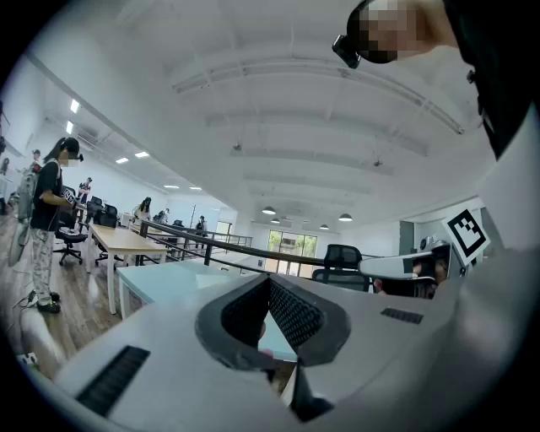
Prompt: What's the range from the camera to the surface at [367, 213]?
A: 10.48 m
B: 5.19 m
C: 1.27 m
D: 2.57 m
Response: B

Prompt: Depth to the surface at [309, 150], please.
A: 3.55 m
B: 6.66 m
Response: A

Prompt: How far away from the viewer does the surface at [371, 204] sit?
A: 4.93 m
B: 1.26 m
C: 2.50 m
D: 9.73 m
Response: A

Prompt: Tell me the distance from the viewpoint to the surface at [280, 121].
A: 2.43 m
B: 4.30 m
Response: A

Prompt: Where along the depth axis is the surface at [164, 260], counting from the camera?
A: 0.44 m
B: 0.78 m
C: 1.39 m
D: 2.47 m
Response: C

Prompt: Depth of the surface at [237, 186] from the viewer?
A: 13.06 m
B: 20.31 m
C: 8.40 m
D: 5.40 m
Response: D

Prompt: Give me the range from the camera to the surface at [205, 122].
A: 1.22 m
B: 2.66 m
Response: B

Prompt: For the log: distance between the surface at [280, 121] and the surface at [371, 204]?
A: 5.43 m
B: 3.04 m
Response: A

